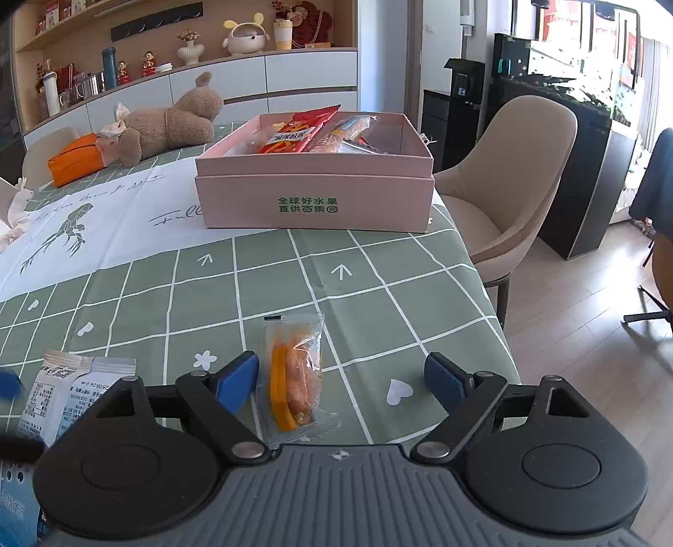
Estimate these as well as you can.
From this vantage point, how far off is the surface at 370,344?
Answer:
173 mm
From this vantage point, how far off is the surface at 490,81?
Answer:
1642 mm
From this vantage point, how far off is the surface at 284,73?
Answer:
1116 mm
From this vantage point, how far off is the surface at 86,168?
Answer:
451 mm
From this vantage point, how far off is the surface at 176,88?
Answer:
1000 mm
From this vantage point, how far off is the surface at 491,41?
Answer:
1460 mm
